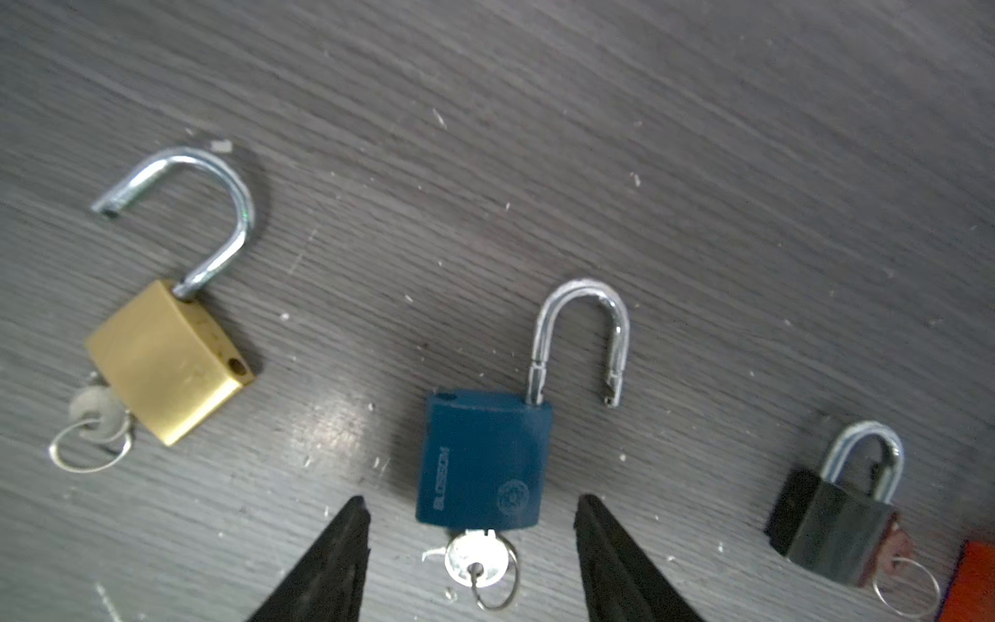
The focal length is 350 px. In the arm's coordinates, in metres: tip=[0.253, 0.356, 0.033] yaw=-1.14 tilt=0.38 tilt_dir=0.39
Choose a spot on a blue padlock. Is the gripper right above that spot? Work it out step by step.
Blue padlock: pixel (485, 454)
Spot straight below the gripper: (471, 502)
Error right in the image: about 0.004 m
Error up in the image: about 0.014 m
Image right, in the arm's axes = (cos(yaw), sin(yaw)) = (cos(-1.14), sin(-1.14)) = (0.418, -0.909)
Image up, in the arm's axes = (-sin(yaw), cos(yaw)) = (0.909, 0.418)
Move = error right * image right + error up * image up = 0.004 * (0.418, -0.909) + 0.014 * (0.909, 0.418) = (0.014, 0.002) m
Target = tip + move = (0.253, 0.356) + (0.014, 0.002) = (0.267, 0.358) m
Distance to move = sqrt(0.014^2 + 0.002^2) = 0.014 m
Lined up (within 0.02 m)? 0.014 < 0.02, so yes
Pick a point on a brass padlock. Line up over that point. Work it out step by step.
Brass padlock: pixel (171, 364)
Spot straight below the gripper: (471, 502)
Error right in the image: about -0.080 m
Error up in the image: about 0.039 m
Image right, in the arm's axes = (cos(yaw), sin(yaw)) = (cos(-1.14), sin(-1.14)) = (0.418, -0.909)
Image up, in the arm's axes = (-sin(yaw), cos(yaw)) = (0.909, 0.418)
Move = error right * image right + error up * image up = -0.080 * (0.418, -0.909) + 0.039 * (0.909, 0.418) = (0.002, 0.089) m
Target = tip + move = (0.253, 0.356) + (0.002, 0.089) = (0.255, 0.445) m
Distance to move = sqrt(0.002^2 + 0.089^2) = 0.089 m
Lined up before moving (within 0.02 m)? 0.089 >= 0.02, so no
